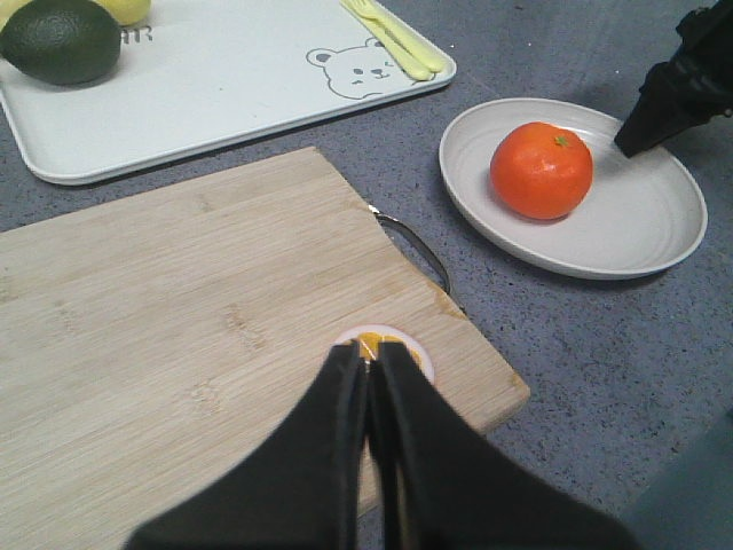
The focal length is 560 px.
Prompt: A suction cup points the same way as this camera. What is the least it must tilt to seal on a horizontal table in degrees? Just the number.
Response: 41

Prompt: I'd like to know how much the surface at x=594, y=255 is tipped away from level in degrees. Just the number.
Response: 2

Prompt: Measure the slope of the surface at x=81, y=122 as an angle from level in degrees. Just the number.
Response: 0

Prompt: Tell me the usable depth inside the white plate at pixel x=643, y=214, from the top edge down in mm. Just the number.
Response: 26

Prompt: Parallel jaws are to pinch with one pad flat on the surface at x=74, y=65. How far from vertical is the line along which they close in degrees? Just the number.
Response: 81

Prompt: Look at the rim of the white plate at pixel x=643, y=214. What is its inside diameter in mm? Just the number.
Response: 191

